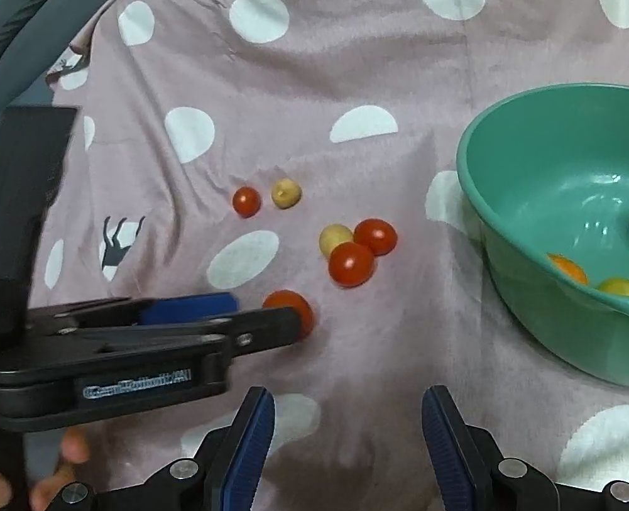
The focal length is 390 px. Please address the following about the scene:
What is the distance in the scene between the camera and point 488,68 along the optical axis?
0.332 m

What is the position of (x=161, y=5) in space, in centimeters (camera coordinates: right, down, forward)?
(-20.0, -32.0, 39.0)

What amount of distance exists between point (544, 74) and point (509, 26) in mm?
61

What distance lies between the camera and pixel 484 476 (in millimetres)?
67

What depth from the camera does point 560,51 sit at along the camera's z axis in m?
0.303

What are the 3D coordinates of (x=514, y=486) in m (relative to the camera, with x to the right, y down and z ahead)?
(0.040, 0.047, 0.061)

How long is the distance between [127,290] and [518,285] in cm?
31.1

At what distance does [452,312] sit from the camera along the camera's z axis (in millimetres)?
164

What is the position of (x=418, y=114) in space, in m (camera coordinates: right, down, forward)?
(0.103, -0.147, 0.369)

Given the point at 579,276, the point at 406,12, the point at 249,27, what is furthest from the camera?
the point at 249,27

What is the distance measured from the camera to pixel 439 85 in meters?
0.355

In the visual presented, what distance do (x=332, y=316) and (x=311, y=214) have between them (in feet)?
0.416

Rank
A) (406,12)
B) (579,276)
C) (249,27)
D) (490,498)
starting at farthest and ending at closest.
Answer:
(249,27), (406,12), (579,276), (490,498)

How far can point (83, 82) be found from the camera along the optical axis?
19.54 inches

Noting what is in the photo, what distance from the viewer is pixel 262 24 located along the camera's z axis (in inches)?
14.30

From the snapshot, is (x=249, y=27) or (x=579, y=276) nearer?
(x=579, y=276)

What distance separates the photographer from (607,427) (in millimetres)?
120

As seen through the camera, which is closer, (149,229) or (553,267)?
(553,267)

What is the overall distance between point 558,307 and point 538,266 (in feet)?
0.070

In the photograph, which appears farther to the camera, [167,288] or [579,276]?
[167,288]

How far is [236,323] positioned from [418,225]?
137 millimetres

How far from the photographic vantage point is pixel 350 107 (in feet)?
1.285

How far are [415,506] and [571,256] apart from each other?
0.172 m
